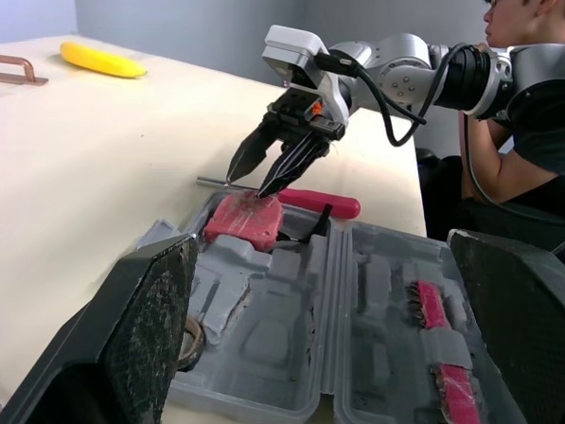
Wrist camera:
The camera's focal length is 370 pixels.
range offset the person @ (x=553, y=148) behind point (x=346, y=335):
52.1 centimeters.
point (x=440, y=292) depth:
28.6 centimeters.
depth of point (x=523, y=343):
6.9 centimeters.
closest between point (x=158, y=401) and point (x=406, y=177):
Point (x=158, y=401).
point (x=294, y=255) z-depth:
30.7 centimeters.
